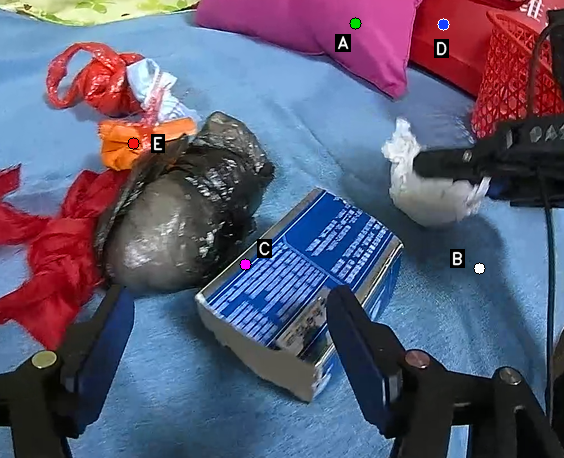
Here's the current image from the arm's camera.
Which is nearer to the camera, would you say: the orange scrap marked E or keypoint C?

keypoint C

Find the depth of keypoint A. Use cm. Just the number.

34.7

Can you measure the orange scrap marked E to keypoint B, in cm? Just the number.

24.8

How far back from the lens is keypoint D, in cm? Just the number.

40.8

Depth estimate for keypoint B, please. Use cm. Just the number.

21.2

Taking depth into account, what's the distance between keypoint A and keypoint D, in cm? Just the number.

18.0

